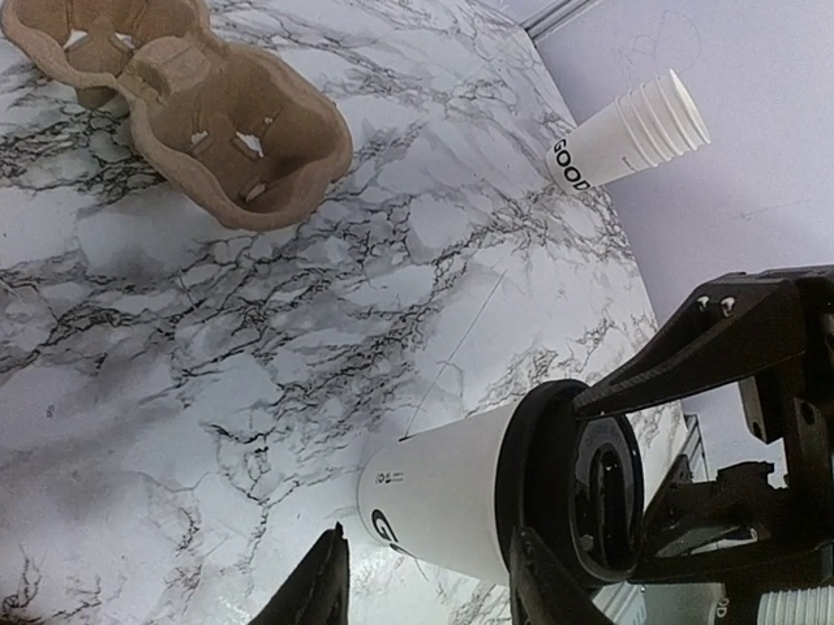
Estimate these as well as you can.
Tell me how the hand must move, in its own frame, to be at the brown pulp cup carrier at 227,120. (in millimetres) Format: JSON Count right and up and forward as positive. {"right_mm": -117, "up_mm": 102, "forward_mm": 187}
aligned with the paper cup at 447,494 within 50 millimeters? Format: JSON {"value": true}
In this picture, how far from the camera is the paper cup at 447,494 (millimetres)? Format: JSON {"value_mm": 155}
